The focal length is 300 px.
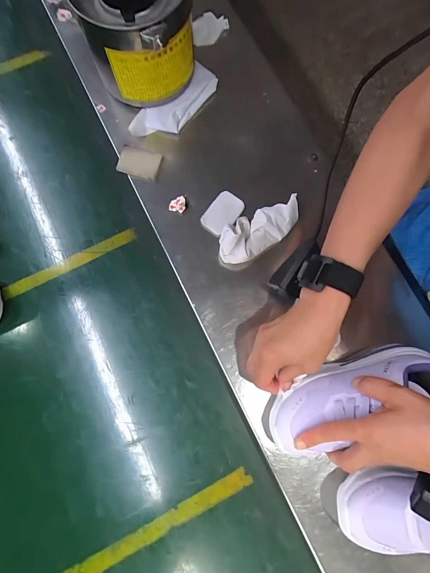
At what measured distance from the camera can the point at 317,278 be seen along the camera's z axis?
28.8 centimetres

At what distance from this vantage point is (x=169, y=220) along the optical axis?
40.0 centimetres

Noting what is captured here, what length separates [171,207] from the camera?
400mm

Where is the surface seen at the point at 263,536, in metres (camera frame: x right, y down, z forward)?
(0.059, 0.305, 0.362)

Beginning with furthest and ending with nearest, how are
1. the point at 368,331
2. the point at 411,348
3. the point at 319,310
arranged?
the point at 368,331, the point at 411,348, the point at 319,310

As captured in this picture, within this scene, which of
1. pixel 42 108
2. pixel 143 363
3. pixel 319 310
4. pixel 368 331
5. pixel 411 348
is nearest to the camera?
pixel 319 310

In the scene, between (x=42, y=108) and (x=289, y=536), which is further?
(x=42, y=108)

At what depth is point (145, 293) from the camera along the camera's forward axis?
0.413 metres

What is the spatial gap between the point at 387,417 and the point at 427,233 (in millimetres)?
325

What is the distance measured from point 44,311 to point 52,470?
19.9 centimetres

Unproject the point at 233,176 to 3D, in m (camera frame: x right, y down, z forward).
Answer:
(0.027, -0.160, 0.431)

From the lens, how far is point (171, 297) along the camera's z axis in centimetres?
40.7

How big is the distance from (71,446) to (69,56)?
1.810 ft

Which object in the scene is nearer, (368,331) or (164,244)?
(164,244)

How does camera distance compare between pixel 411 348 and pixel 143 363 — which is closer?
pixel 411 348

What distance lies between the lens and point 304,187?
42.0 centimetres

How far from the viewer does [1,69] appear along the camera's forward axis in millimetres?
460

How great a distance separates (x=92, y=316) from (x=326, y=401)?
30.7cm

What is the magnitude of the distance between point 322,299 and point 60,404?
1.127 ft

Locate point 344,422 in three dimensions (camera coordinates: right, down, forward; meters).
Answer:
(0.126, 0.132, 0.287)

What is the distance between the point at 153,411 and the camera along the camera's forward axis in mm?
376

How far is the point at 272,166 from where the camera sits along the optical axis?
0.435 metres

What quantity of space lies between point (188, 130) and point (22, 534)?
21.61 inches
